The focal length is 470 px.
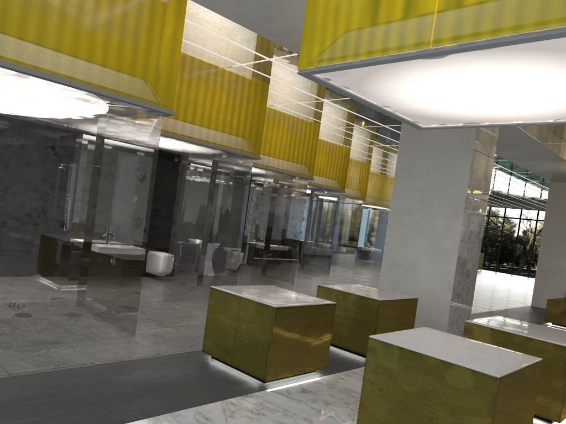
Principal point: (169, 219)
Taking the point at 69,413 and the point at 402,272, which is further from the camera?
the point at 402,272

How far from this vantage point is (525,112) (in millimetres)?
6177

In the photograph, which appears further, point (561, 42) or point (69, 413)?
point (69, 413)

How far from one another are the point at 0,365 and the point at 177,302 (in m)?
5.86

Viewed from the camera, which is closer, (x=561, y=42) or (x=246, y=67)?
(x=561, y=42)

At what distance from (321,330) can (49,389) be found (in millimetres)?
4128

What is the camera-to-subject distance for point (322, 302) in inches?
284

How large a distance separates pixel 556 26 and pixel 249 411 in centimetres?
482

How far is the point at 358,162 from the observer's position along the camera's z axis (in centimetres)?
2483

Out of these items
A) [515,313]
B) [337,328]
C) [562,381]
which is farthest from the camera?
[515,313]

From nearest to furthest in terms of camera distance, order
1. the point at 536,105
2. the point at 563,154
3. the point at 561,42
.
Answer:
1. the point at 561,42
2. the point at 536,105
3. the point at 563,154

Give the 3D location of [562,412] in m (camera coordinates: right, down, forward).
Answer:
(5.34, 2.62, 6.40)

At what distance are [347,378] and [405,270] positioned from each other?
4.76 m

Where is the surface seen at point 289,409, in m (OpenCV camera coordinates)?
(1.50, 2.38, 5.88)

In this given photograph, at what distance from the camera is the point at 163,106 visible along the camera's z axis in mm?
7879

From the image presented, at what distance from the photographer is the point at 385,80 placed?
18.4 ft

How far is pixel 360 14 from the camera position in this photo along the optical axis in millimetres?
5149

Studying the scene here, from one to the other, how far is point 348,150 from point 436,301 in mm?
12028

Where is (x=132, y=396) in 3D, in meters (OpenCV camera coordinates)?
(-0.44, 2.14, 5.69)

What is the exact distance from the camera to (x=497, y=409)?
176 inches

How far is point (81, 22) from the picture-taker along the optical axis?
6.80 metres

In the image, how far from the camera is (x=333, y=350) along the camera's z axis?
29.2 feet

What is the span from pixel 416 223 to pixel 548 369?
4882mm
